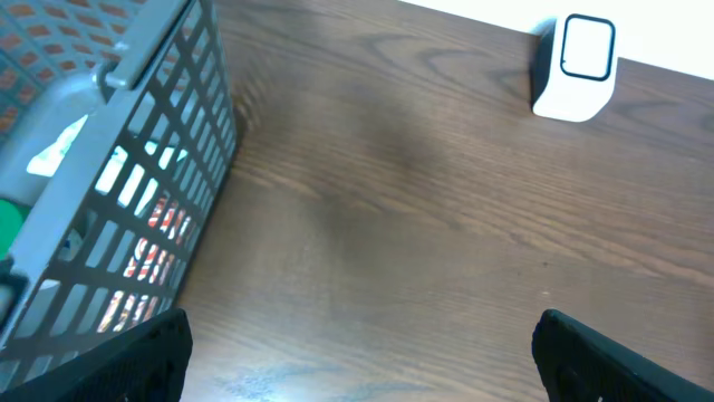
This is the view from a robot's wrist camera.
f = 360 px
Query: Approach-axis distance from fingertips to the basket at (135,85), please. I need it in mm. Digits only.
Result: 101
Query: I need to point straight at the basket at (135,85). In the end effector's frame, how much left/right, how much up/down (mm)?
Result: 103 to the left and 47 up
